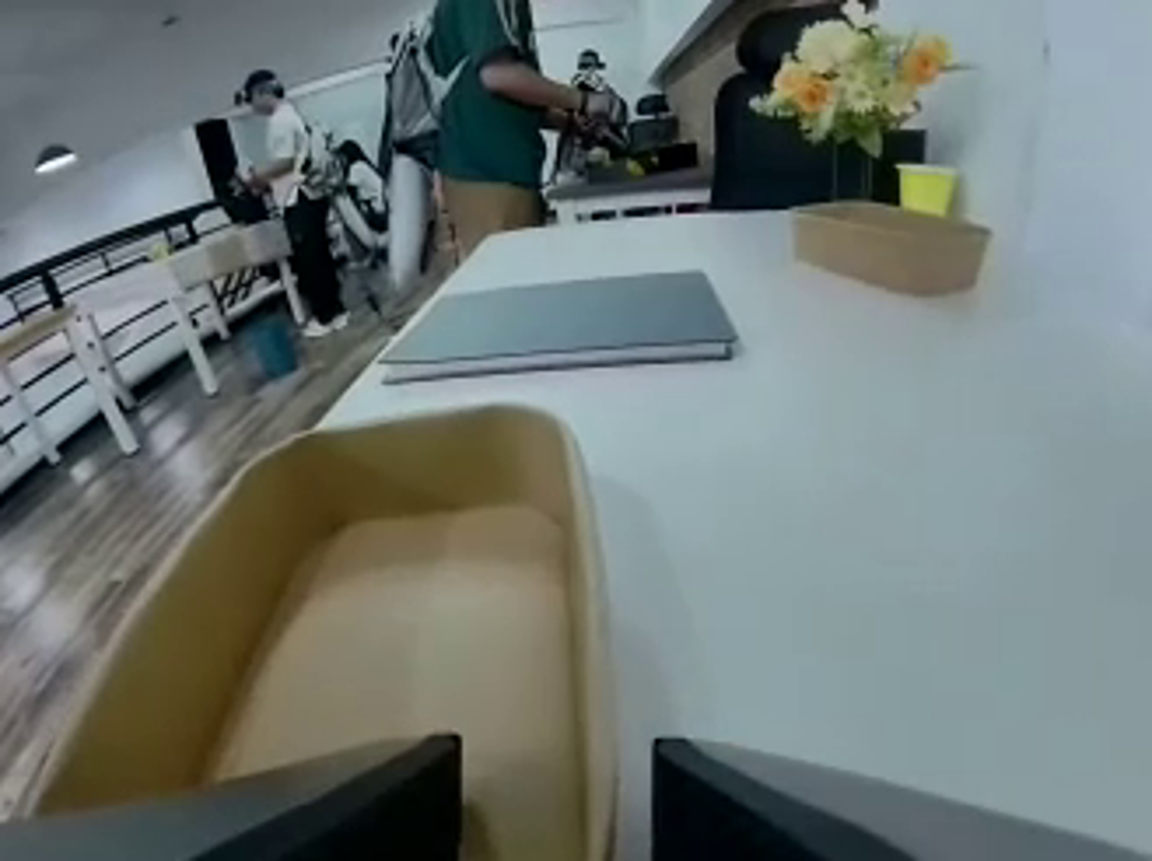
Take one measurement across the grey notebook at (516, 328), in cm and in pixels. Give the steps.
True size ≈ 22.4 cm
Endpoints: (397, 338), (726, 313)
Size in the image = sqrt((726 - 397)^2 + (338 - 313)^2) = 330 px
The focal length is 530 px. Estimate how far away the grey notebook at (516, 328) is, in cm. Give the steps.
Depth = focal length * true size / size in the image = 530 * 22.4 / 330 = 36.0 cm
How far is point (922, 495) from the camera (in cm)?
18.1
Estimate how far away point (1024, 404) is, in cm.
22.1
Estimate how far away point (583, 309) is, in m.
0.358
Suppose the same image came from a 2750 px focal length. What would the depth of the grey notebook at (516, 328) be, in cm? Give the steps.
Depth = focal length * true size / size in the image = 2750 * 22.4 / 330 = 186.7 cm
